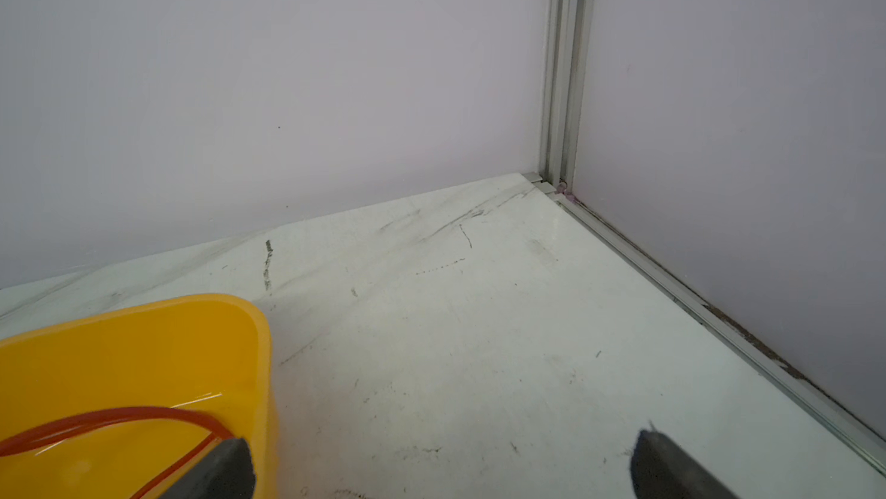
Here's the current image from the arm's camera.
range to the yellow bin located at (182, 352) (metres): 0.221
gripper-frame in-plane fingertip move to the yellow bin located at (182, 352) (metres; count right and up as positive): [-0.137, -0.071]
